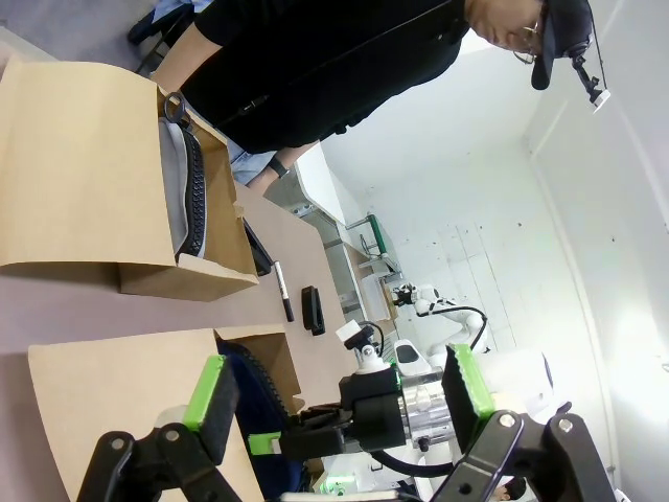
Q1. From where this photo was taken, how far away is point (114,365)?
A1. Around 25.7 cm.

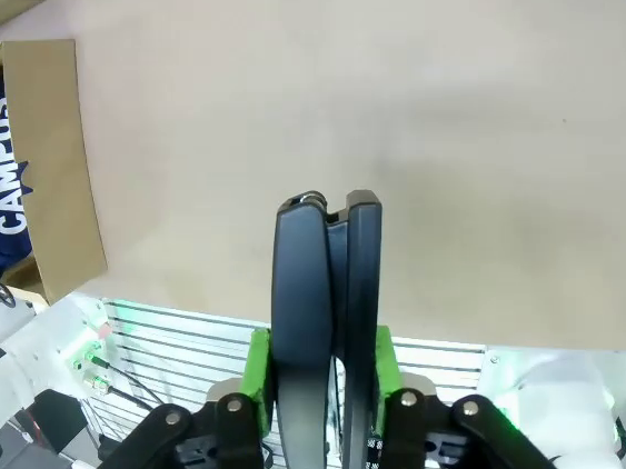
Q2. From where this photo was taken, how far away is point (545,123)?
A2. Around 24.5 cm.

